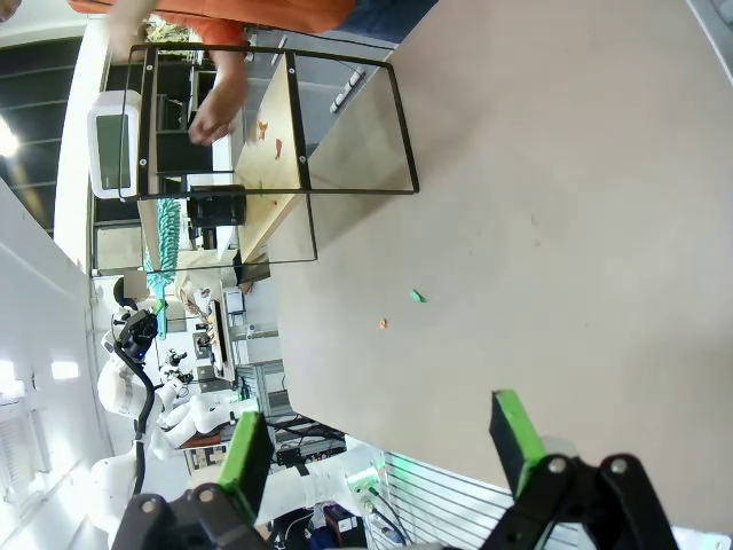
Next: point (73, 37) or point (338, 442), which is closer to the camera? Reply in plain English.
=> Between point (73, 37) and point (338, 442), the lens is nearest to point (338, 442).
Next: point (400, 493) or point (651, 463), which is closer to the camera? Reply in plain English.
=> Between point (400, 493) and point (651, 463), the lens is nearest to point (651, 463).
Next: point (678, 343) or point (452, 531), which is closer to the camera? Reply in plain English.
=> Between point (678, 343) and point (452, 531), the lens is nearest to point (678, 343).
